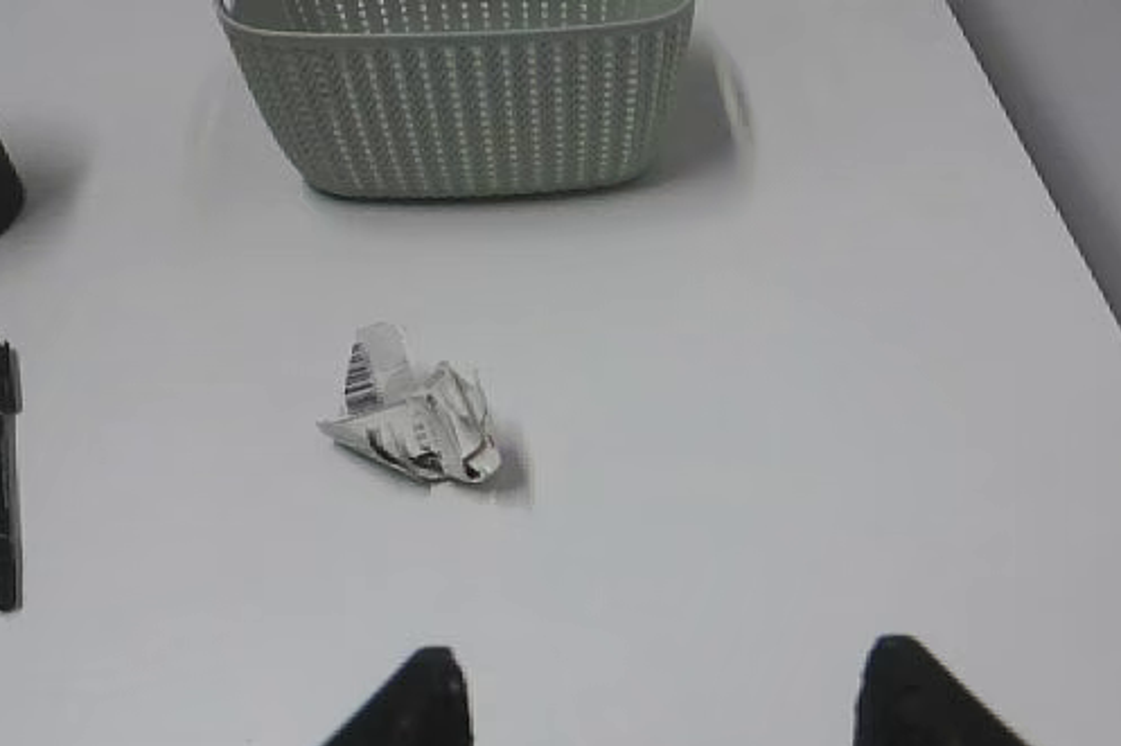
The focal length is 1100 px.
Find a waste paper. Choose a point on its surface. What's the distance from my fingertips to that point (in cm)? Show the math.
Where the fingertips would meet: pixel (670, 731), depth ~ 12.1 cm
Waste paper: pixel (413, 420), depth ~ 41.9 cm
Forward = object depth - fingertip depth = 41.9 - 12.1 = 29.8 cm
Right of the fingertips ~ -10.0 cm
Down from the fingertips ~ -5.5 cm
Distance = sqrt(forward**2 + right**2 + down**2) = sqrt(29.8**2 + (-10.0)**2 + (-5.5)**2) = 31.9 cm
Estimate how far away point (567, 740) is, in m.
0.36
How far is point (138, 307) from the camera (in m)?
0.48
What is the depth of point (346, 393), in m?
0.43
